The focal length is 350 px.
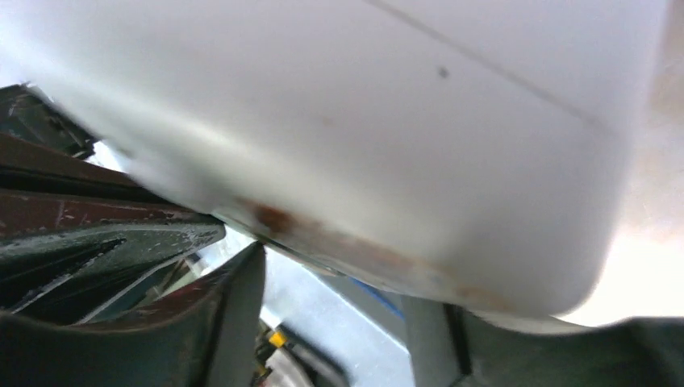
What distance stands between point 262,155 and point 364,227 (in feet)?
0.093

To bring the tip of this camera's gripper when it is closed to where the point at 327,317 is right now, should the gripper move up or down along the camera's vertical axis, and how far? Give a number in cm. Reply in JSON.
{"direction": "down", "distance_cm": 14.0}

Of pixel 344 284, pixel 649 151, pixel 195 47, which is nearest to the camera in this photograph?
pixel 195 47

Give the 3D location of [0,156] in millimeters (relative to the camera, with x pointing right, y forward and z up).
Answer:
(-90, 91, 10)

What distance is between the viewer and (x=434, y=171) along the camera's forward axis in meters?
0.077

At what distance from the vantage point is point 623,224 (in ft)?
0.451

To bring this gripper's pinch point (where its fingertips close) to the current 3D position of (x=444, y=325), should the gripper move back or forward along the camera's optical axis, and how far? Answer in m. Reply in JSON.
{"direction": "back", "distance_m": 0.066}

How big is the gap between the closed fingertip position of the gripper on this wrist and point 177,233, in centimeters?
6.2

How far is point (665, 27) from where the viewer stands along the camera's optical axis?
0.313 feet

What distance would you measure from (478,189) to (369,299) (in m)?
0.275

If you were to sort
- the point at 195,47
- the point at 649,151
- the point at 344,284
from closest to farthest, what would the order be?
1. the point at 195,47
2. the point at 649,151
3. the point at 344,284

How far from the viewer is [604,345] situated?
0.128 feet

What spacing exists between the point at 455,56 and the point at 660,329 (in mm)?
60

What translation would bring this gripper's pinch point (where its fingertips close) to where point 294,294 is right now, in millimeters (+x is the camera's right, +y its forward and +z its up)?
(-64, 343, -119)

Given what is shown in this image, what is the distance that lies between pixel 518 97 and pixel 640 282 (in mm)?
128

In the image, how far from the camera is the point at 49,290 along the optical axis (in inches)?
3.76

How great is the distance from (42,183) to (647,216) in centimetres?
20.4

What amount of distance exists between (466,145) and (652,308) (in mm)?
147

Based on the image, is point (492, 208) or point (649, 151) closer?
point (492, 208)

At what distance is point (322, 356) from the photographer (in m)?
0.624

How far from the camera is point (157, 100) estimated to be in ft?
0.236

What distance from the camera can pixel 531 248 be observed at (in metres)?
0.082

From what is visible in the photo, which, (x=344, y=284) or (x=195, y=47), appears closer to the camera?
(x=195, y=47)

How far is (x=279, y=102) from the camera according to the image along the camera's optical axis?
0.235 ft

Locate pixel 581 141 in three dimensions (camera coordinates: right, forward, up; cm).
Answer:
(5.8, 8.3, 1.3)

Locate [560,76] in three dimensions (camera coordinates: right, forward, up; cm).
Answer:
(5.1, 8.1, 2.8)

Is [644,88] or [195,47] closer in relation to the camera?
[195,47]
